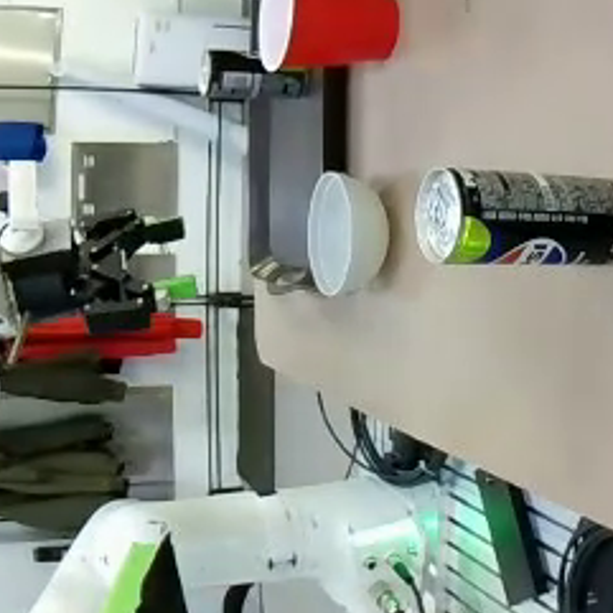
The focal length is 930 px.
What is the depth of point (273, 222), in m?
1.08
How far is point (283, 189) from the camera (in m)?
1.05
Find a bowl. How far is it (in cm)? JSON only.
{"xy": [344, 207], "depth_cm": 83.1}
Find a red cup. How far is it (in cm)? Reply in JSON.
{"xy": [316, 21], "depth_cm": 75.9}
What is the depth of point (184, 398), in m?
3.75
